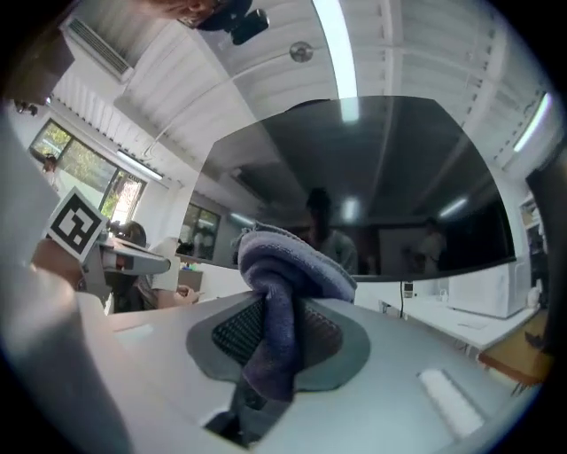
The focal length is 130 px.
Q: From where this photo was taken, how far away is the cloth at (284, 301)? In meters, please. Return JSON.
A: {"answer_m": 0.088}
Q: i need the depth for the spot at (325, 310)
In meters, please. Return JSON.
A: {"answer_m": 0.067}
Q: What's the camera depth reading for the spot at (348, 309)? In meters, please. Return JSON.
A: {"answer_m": 0.065}
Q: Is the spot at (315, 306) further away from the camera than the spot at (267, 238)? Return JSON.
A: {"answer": false}
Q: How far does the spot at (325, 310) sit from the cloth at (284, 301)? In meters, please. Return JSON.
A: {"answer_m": 0.032}
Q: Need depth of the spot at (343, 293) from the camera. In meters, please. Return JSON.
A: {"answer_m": 0.087}
